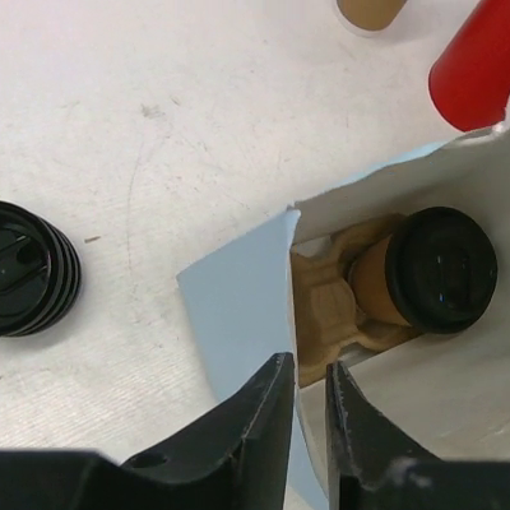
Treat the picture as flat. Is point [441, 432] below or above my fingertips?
below
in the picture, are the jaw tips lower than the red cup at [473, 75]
yes
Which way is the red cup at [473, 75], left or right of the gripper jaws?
right
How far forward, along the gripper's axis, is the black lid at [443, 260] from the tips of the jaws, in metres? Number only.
0.164
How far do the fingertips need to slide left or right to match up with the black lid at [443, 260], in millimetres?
right 83
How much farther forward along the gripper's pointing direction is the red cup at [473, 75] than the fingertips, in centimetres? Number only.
39.7
